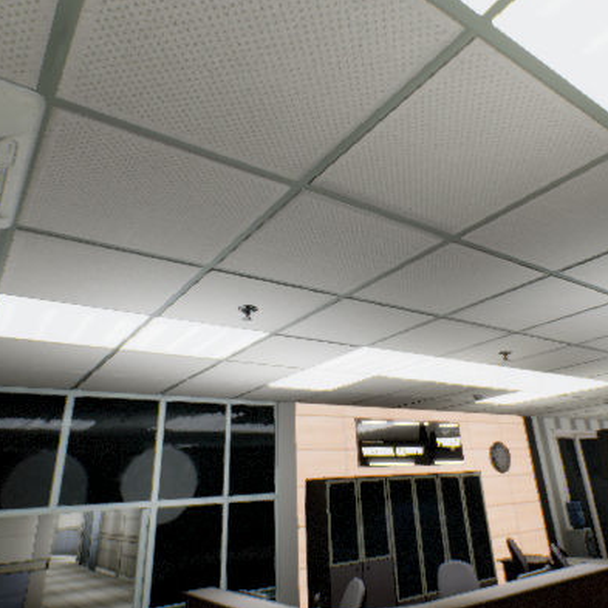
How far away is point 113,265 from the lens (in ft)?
9.52

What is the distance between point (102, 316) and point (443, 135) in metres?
2.82

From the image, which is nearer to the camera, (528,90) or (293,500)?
(528,90)

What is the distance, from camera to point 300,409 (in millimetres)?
7721

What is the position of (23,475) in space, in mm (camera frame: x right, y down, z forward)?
(-2956, 1803, 5657)

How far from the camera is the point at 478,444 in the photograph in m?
9.63

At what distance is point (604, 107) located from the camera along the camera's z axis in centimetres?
172

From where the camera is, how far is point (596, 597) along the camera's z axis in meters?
4.77

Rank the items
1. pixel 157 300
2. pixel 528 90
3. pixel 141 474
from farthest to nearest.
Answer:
pixel 141 474, pixel 157 300, pixel 528 90

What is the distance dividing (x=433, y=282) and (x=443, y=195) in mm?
1103

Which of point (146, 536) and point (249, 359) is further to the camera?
point (146, 536)

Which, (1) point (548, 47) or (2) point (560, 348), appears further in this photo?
(2) point (560, 348)

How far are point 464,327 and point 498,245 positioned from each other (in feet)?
5.34

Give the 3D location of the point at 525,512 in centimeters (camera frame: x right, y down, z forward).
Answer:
(437, 406, 976)

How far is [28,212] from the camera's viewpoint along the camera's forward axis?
2346 millimetres

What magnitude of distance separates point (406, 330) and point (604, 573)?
328 cm

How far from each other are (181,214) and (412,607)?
343cm

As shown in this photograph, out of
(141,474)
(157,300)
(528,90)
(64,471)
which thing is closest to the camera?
(528,90)

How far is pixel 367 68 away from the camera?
1545 mm

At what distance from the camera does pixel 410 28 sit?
1400mm

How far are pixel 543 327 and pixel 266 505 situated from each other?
4.50 m

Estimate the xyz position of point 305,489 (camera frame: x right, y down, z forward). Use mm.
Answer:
(55, 2624, 7309)

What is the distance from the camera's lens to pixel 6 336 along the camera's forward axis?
13.4 feet
